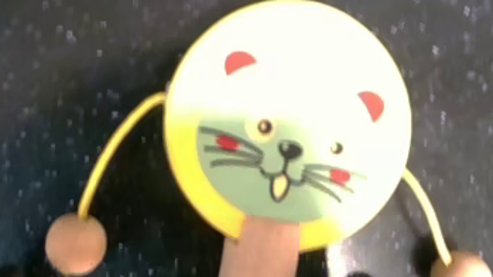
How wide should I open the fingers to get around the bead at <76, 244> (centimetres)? 1.2 cm
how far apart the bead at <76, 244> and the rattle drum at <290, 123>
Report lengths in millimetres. 47 mm
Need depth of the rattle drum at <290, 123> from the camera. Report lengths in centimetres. 8.4 cm
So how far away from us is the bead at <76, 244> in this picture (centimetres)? 9.1 cm
